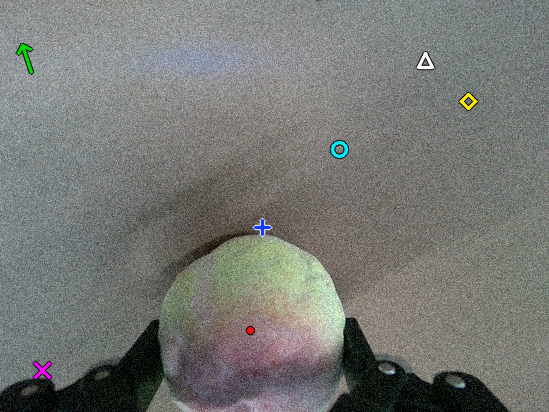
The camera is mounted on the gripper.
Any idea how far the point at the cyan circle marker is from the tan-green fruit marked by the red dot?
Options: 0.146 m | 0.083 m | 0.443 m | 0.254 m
0.083 m
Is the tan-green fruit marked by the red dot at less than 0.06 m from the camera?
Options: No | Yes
No
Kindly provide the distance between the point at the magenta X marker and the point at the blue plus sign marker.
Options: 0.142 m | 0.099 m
0.142 m
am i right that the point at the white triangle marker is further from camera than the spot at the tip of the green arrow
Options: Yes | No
Yes
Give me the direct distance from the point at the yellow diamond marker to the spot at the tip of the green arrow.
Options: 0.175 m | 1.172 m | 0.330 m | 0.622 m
0.175 m
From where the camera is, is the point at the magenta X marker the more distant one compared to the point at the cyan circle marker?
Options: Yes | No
Yes
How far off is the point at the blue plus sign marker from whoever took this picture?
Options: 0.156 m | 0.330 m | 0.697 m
0.156 m
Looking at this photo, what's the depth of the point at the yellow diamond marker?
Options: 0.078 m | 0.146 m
0.146 m
